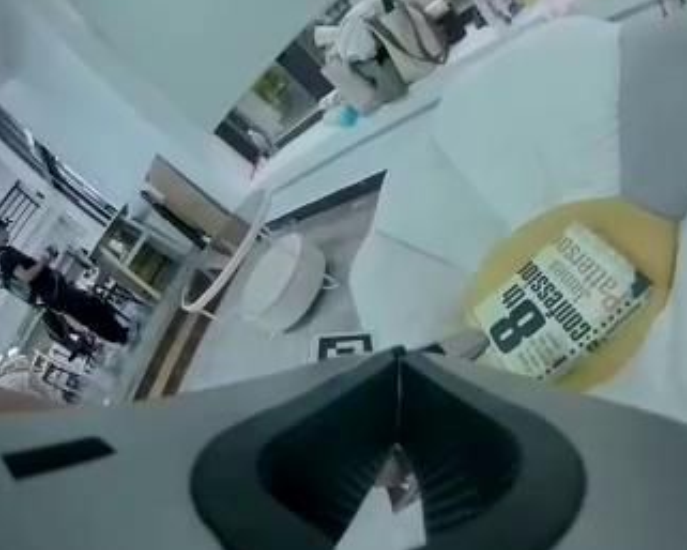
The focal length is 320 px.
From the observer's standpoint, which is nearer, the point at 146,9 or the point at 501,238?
the point at 501,238

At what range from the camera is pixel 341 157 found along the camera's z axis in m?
1.472

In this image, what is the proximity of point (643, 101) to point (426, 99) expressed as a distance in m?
0.775

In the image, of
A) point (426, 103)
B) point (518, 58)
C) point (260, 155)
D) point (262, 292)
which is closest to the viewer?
point (518, 58)

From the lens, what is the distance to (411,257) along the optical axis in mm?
700

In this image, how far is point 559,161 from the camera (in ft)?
1.652

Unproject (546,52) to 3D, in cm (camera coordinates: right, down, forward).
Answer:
(38.3, -41.6, 44.0)

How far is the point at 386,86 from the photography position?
3.265 ft

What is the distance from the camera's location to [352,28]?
86.3 cm

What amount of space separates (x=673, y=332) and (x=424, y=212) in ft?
1.734

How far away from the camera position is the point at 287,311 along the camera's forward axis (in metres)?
1.432

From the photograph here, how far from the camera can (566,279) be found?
423mm

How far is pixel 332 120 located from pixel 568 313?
125.1 cm

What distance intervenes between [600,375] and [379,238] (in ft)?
1.765

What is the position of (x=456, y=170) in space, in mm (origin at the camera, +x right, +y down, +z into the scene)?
(255, -234, 672)

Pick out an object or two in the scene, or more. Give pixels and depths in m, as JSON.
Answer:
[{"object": "book", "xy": [566, 298], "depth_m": 0.414}]

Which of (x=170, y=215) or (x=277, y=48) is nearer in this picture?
(x=277, y=48)

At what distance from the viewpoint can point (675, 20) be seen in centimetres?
22.8
